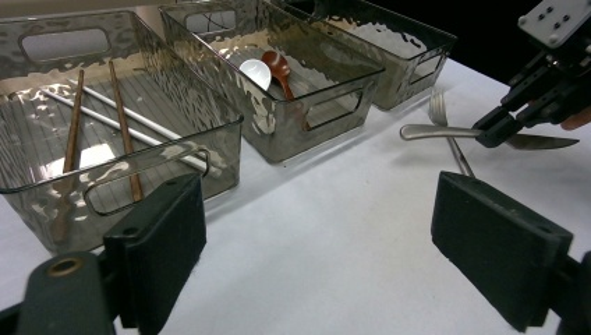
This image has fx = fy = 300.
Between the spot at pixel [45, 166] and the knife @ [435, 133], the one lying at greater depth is the knife @ [435, 133].
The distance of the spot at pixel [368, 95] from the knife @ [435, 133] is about 0.086 m.
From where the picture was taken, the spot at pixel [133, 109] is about 0.344 m away.
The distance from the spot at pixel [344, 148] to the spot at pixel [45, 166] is 0.293 m.
